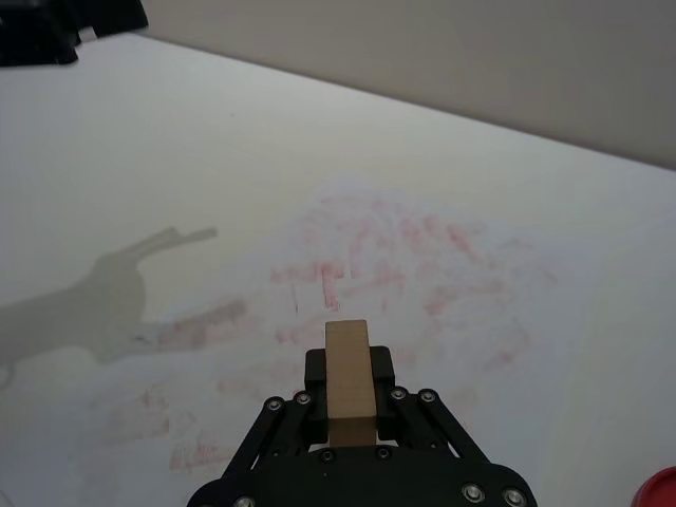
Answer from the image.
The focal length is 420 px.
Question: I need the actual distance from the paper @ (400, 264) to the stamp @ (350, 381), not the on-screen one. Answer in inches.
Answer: Best guess: 5.5 inches.

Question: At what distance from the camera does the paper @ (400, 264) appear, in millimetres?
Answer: 282 millimetres, roughly.

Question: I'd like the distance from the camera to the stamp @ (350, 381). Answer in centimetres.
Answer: Roughly 15.4 centimetres.

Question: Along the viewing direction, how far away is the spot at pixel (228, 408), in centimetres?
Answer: Looks like 20.5 centimetres.

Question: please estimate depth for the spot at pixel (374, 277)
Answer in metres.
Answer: The spot at pixel (374, 277) sits about 0.273 metres away.

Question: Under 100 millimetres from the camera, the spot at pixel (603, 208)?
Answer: No.

